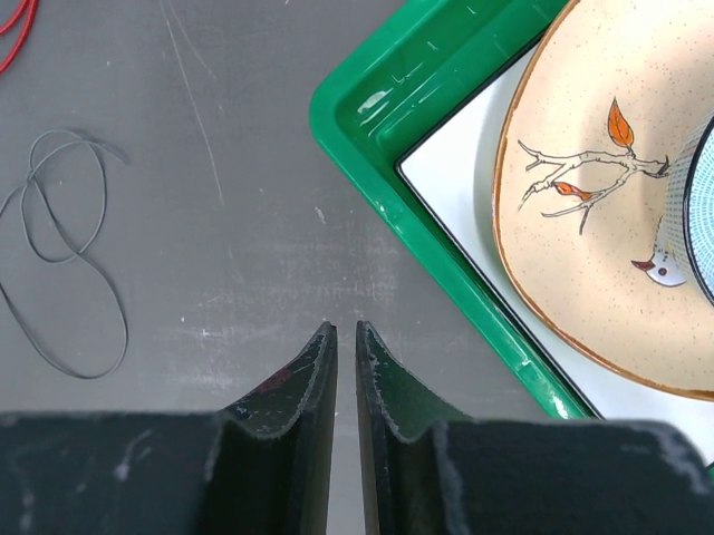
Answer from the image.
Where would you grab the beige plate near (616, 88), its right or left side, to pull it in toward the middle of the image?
Left.
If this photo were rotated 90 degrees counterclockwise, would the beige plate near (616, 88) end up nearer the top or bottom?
Top.
